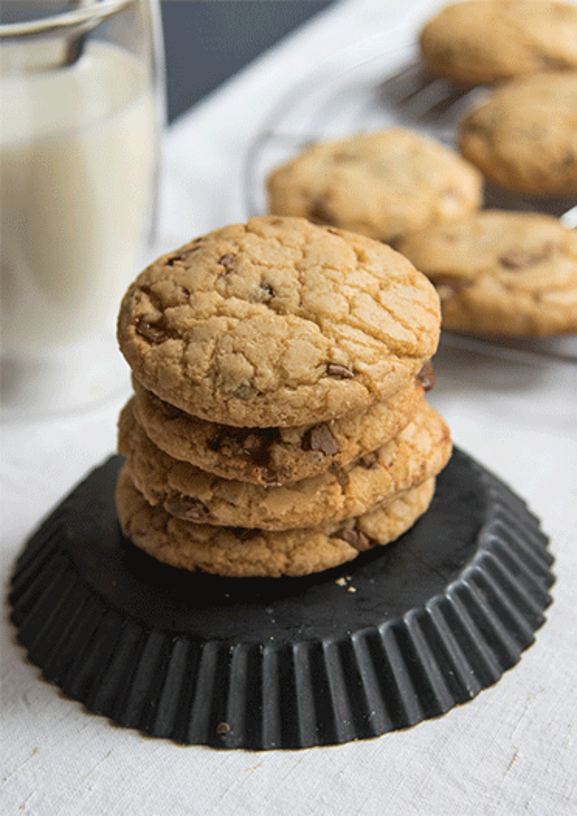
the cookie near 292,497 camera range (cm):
35.4
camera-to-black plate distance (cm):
36.5
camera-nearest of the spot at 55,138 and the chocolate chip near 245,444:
chocolate chip near 245,444
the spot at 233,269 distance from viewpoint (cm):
35.5
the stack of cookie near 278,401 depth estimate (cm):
33.3
